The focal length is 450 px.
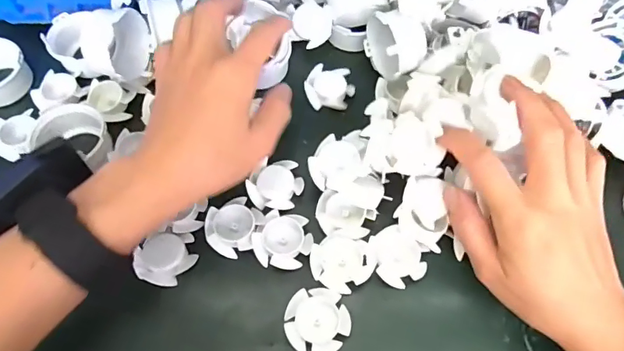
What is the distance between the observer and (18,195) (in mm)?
231

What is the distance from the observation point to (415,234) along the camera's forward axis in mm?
304

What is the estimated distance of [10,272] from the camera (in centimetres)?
20.4

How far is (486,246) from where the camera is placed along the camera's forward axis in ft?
0.903

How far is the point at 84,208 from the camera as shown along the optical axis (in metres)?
0.224

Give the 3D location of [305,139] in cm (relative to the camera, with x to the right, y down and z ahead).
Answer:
(-0.5, -2.9, 35.5)

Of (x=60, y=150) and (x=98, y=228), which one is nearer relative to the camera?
(x=98, y=228)

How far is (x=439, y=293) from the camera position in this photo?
0.984 ft

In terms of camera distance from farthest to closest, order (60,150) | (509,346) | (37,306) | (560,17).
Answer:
(560,17)
(509,346)
(60,150)
(37,306)

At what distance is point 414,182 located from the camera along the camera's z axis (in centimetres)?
30.6

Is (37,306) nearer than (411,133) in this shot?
Yes

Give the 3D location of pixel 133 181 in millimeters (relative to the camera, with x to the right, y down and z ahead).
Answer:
(-94, 3, 234)

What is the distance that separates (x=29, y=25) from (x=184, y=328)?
0.297 metres

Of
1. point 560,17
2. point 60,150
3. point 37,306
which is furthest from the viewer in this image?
point 560,17

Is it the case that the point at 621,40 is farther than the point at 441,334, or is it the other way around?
the point at 621,40

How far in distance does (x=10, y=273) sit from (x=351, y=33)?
0.959 feet

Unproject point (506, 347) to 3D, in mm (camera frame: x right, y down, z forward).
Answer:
(125, 111, 287)

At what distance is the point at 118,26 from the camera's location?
0.358 metres

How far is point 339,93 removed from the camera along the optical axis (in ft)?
1.185

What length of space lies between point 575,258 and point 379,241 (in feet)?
0.378

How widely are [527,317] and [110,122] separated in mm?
317

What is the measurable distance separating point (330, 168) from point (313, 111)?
0.244 feet

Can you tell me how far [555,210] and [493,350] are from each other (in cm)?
10.0
